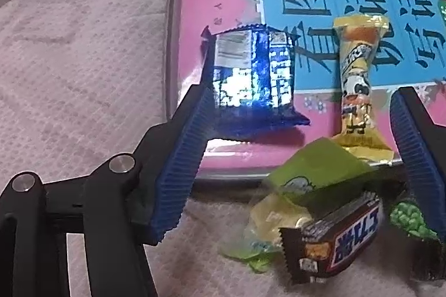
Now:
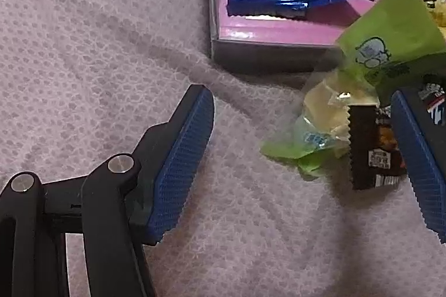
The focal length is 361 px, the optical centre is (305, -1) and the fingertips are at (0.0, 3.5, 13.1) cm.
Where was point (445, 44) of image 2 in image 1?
[370, 167]
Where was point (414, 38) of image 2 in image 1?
[336, 171]
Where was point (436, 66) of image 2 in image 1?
[371, 177]
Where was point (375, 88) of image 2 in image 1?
[305, 207]
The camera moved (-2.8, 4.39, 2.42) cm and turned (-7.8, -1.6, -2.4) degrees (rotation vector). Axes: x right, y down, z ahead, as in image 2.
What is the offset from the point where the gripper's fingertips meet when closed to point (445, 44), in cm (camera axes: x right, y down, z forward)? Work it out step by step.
Same point in image 1: (370, 167)
Lens distortion: significant, but it mostly cancels in the depth
Corrected for the turn = (370, 167) rotated by (7.8, 1.6, 2.4) degrees = (371, 114)
Parallax in x = 371 − 445 = -74 px
Pixels from centre = 371 − 305 = 66 px
Depth = (focal length × move right − pixels from centre × move ahead) ÷ parallax = (361 × (-2.8) − 66 × 2.42) ÷ (-74) = (-1010.8 − 159.72) ÷ (-74) = -1170.52 ÷ (-74) = 15.8 cm
Right of the camera ≈ 6.5 cm
Down from the camera ≈ 2.1 cm
Offset = (right, down, depth) − fingertips = (6.5, 2.1, 15.8) − (0.0, 3.5, 13.1) = (6.5, -1.4, 2.7) cm
If I closed now, would that point be between the fingertips? no
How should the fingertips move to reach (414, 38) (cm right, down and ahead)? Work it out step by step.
Same point in image 1: (336, 171)
Lens distortion: too large to triangulate
Depth ≈ 14.2 cm
Right of the camera = (x − centre x) × depth ÷ focal length = (414 − 305) × 14.2 ÷ 361 = 4.3 cm
Down from the camera = (y − centre y) × depth ÷ focal length = (38 − (-1)) × 14.2 ÷ 361 = 1.5 cm
Offset = (right, down, depth) − fingertips = (4.3, 1.5, 14.2) − (0.0, 3.5, 13.1) = (4.3, -2.0, 1.1) cm
If I closed now, would that point be between the fingertips? no
